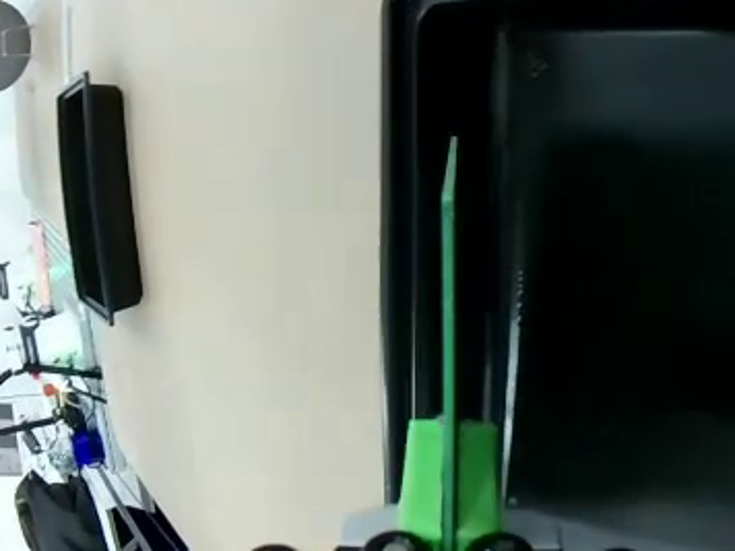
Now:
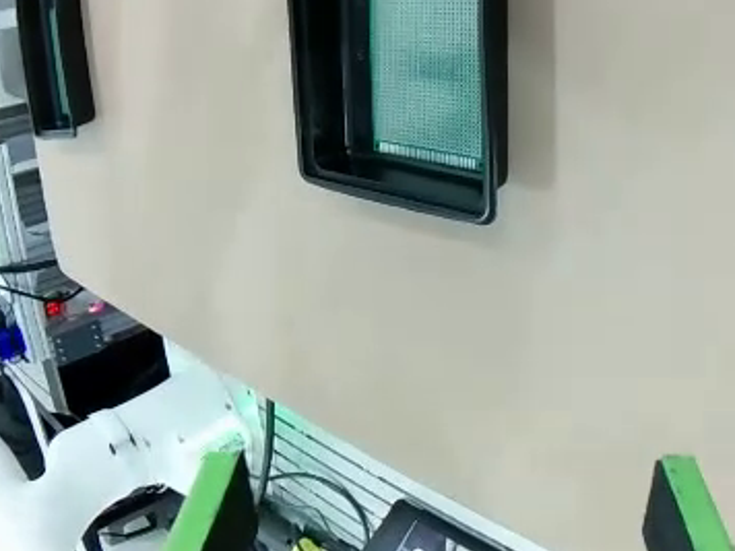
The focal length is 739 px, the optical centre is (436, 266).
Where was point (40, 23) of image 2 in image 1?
[87, 153]
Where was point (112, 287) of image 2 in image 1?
[163, 496]
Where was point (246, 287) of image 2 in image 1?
out of view
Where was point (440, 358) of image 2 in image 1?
out of view
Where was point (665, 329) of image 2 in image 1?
out of view
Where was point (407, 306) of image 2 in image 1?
out of view
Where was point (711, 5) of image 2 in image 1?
out of view
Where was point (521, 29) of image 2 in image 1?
out of view
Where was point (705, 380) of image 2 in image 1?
out of view
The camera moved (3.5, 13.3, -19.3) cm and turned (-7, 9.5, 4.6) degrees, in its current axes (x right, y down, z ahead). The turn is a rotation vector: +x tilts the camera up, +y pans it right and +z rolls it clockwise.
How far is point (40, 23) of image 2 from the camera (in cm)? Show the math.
In image 1: (87, 153)
Lens distortion: too large to triangulate
Depth by eye ≈ 71.1 cm
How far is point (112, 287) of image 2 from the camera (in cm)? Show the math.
In image 1: (163, 496)
Lens distortion: too large to triangulate
Depth by eye ≈ 77.8 cm
